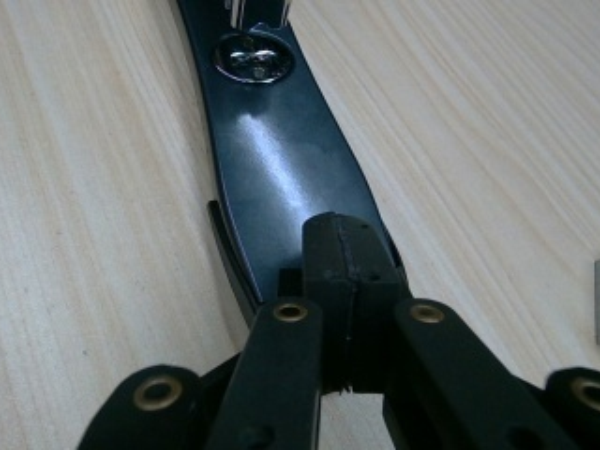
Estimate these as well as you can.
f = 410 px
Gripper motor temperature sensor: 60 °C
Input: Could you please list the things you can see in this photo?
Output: I can see a glossy dark object that looks like a stapler, a black gripper with brass-coloured rivets, and a pale wood-grain surface.
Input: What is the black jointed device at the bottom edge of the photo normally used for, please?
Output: It is normally used for grasping and holding objects.
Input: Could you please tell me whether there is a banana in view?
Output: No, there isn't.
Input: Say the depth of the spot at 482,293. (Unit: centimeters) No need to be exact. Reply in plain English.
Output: Seen from the camera, the spot at 482,293 lies at a depth of 14 cm.
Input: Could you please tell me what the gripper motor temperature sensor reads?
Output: The gripper motor temperature sensor reads 60 °C.
